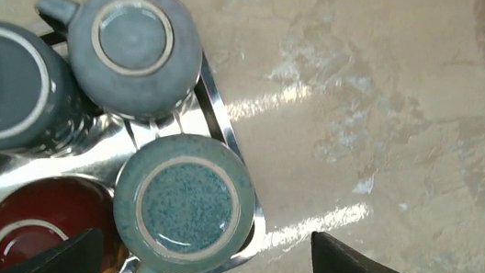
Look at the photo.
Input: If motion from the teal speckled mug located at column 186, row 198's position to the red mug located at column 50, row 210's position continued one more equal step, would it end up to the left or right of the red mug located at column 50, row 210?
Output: left
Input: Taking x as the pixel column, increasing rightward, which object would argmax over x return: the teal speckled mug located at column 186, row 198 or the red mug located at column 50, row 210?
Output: the teal speckled mug
